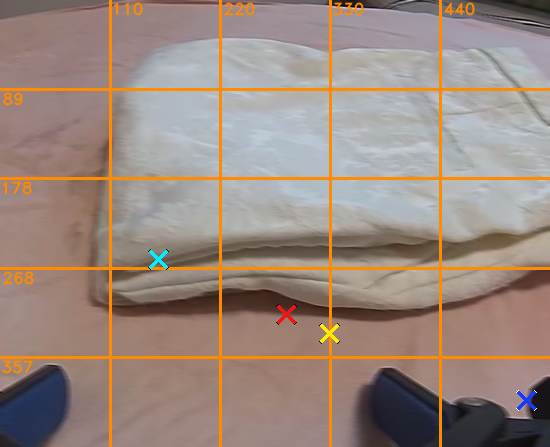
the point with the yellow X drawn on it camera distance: 17.4 cm
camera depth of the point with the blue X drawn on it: 15.2 cm
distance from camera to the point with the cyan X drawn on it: 16.8 cm
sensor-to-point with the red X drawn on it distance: 18.0 cm
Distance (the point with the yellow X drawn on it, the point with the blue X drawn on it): 7.8 cm
